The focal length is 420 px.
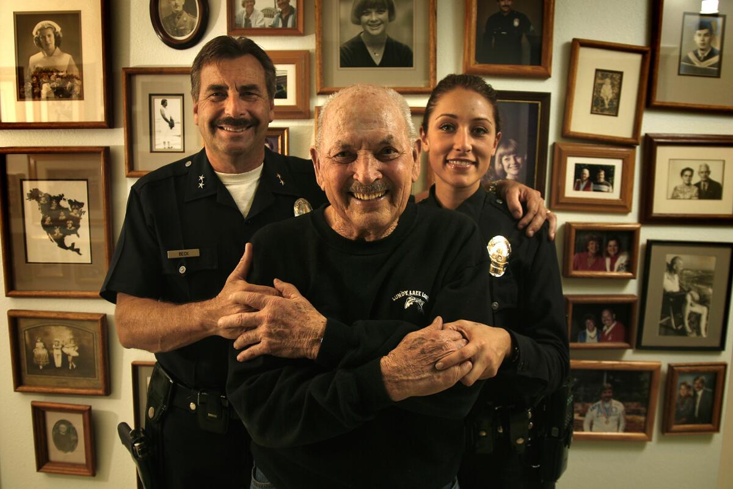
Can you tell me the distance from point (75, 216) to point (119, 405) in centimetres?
107

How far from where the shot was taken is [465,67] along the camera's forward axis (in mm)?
2102

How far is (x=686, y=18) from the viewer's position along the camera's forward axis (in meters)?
2.16

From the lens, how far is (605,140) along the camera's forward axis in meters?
2.17

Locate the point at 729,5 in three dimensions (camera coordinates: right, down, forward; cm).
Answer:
(189, -124, 219)

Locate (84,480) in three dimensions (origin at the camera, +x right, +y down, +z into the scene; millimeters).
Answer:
(-1620, 1353, 2418)

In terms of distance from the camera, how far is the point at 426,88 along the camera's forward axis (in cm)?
211

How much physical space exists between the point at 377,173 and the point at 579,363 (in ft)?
6.02

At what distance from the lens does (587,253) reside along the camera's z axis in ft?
7.29

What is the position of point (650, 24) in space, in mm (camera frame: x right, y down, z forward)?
(1465, -1131, 2168)

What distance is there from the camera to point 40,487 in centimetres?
246

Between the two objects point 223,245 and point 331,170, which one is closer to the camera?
point 331,170

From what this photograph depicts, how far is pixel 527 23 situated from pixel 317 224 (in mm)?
1702

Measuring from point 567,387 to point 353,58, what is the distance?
1776mm

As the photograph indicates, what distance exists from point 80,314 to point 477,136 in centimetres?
225

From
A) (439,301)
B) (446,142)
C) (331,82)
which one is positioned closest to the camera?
(439,301)

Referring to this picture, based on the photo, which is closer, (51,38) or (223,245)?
(223,245)

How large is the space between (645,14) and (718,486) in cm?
265

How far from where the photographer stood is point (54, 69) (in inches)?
87.4

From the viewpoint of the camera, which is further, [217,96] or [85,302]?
[85,302]

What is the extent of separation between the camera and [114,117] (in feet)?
7.29

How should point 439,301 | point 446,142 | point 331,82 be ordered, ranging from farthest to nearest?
point 331,82, point 446,142, point 439,301

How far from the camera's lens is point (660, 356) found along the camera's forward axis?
2332mm
